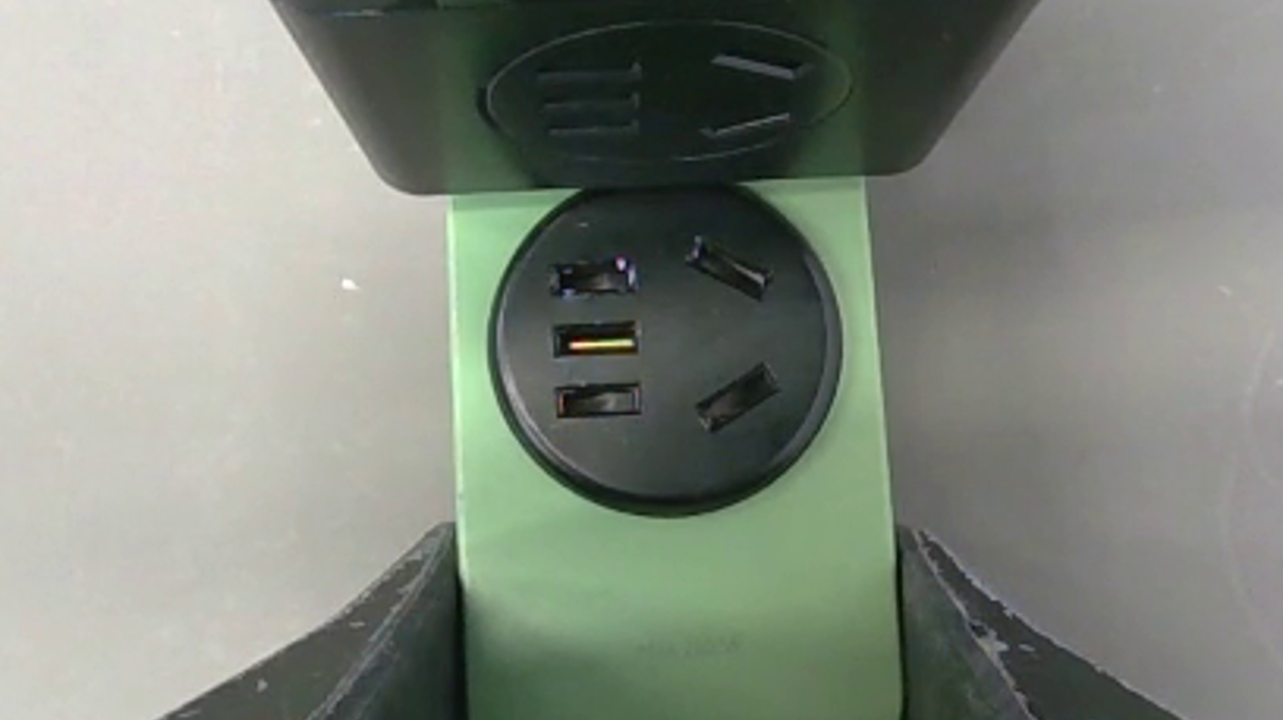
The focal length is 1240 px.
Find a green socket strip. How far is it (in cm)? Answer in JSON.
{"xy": [655, 661], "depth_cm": 12.5}
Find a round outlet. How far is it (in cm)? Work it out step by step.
Location: (665, 322)
Opposite edges: (492, 352), (838, 352)
Size in the image = 838 - 492 = 346 px
Real size ≈ 3.5 cm
Depth = focal length · real size / size in the image = 1240 · 3.5 / 346 = 12.5 cm
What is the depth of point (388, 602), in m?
0.117
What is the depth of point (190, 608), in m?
0.156
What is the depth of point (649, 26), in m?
0.090
